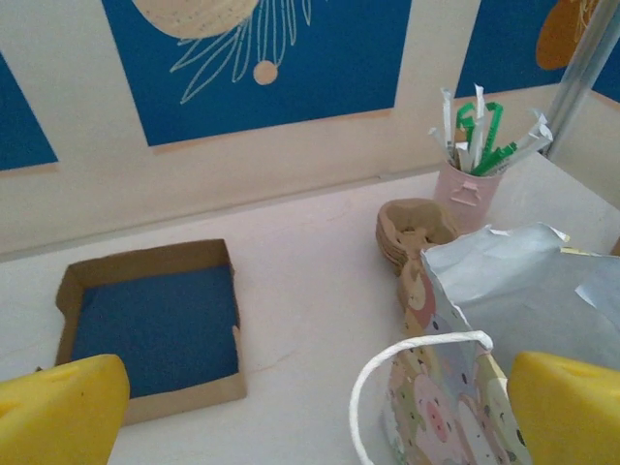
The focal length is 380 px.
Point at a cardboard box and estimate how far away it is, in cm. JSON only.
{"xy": [107, 320], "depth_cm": 49.5}
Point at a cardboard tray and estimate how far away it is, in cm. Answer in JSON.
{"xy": [186, 257], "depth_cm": 54.1}
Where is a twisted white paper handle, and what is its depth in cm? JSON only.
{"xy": [479, 336], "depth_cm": 17.9}
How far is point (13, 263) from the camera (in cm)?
57.0
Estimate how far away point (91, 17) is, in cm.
44.7
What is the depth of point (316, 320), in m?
0.51
